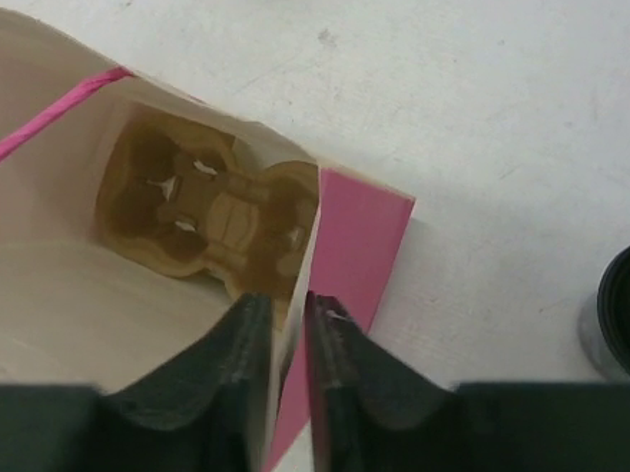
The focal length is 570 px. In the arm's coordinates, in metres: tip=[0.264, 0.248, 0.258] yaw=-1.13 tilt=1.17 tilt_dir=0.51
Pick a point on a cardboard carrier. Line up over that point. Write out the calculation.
Cardboard carrier: pixel (119, 209)
Spot straight below the gripper: (347, 346)
Error right in the image ~ -0.146 m
Error up in the image ~ 0.085 m
Image right, in the arm's axes = (cos(yaw), sin(yaw)) = (cos(-1.13), sin(-1.13)) = (0.427, -0.904)
Image up, in the arm's axes = (-sin(yaw), cos(yaw)) = (0.904, 0.427)
Move = error right * image right + error up * image up = -0.146 * (0.427, -0.904) + 0.085 * (0.904, 0.427) = (0.014, 0.168) m
Target = tip + move = (0.264, 0.248) + (0.014, 0.168) = (0.278, 0.416) m
Distance to move = sqrt(0.014**2 + 0.168**2) = 0.169 m
Lined up before the move (within 0.02 m)? 0.169 >= 0.02, so no
